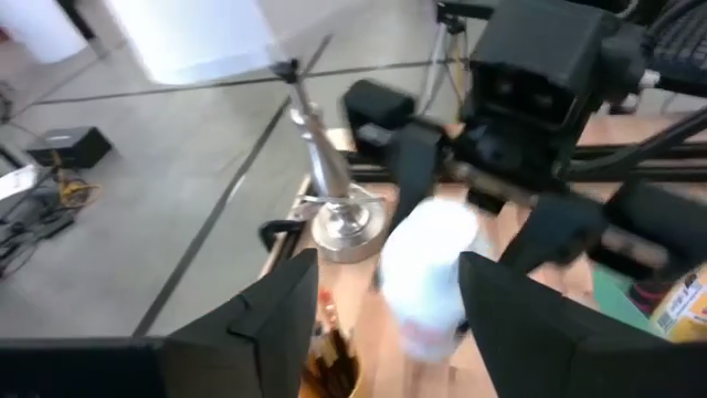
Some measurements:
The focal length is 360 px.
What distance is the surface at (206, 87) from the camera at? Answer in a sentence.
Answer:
The camera is 3.40 m from the surface at (206, 87).
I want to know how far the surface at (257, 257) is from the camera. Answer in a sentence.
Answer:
That's 1.78 m.
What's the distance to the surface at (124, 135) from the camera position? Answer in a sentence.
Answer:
That's 3.09 m.
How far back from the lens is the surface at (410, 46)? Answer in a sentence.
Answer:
Its depth is about 3.01 m.
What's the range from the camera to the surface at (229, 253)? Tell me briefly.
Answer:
Depth: 1.84 m.
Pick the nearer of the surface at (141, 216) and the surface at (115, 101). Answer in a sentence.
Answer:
The surface at (141, 216) is closest.
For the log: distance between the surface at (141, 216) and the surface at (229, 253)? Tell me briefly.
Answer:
~0.83 m
